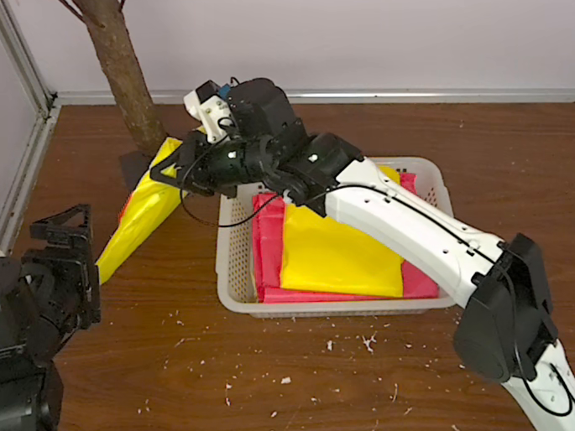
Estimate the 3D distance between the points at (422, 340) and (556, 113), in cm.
57.7
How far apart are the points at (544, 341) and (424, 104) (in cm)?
66.3
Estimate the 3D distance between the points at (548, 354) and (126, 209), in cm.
52.8
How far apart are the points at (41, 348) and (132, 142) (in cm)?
48.0
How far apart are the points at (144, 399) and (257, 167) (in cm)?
40.3
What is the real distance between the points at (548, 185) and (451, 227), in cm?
59.2
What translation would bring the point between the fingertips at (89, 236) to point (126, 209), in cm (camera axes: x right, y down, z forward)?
3.1, -2.9, 5.1
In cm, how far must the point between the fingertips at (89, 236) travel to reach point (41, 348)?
18.3
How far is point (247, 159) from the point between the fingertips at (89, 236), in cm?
21.9
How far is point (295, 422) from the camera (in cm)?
84.0
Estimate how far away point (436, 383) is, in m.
0.871
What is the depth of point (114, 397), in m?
0.866
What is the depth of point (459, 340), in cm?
60.0
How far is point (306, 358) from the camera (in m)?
0.899
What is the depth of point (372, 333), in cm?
91.8
